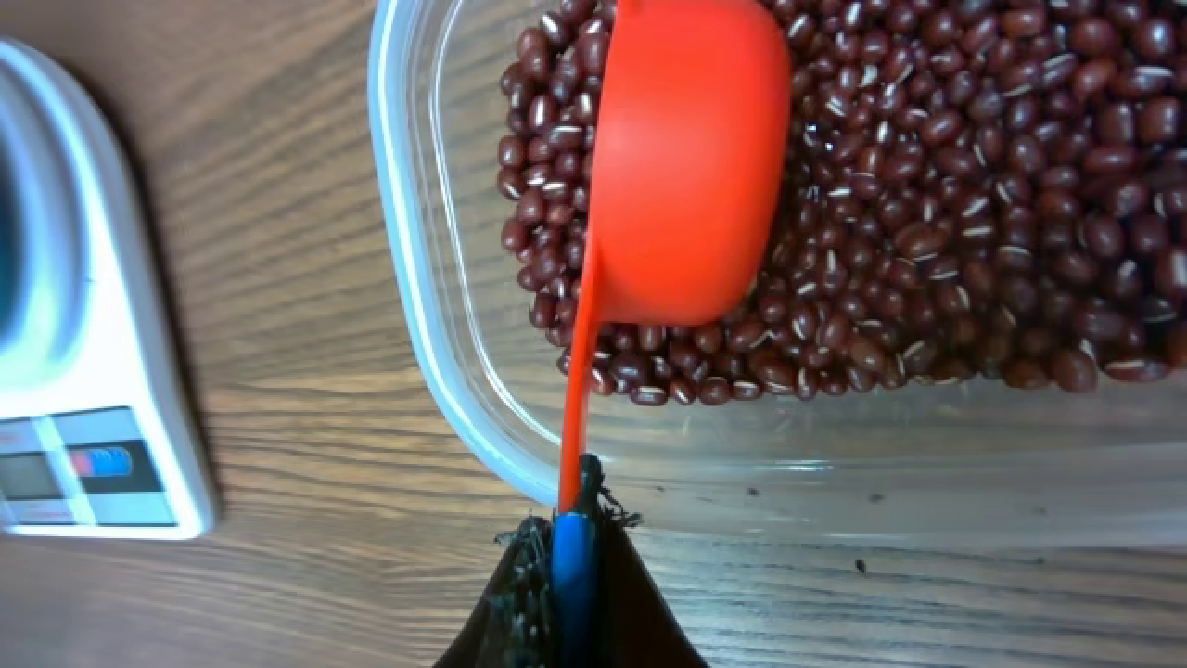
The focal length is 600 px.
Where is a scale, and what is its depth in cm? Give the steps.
Pixel: (104, 479)
Opposite edges: (107, 127), (107, 537)
Size in the image = 537 - 127 = 410 px
True size ≈ 18.0 cm
Distance = focal length * true size / size in the image = 600 * 18.0 / 410 = 26.3 cm
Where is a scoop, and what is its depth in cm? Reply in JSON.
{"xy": [694, 114], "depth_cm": 9.4}
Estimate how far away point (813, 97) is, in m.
0.122
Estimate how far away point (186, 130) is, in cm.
23.5
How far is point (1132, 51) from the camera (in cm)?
10.2
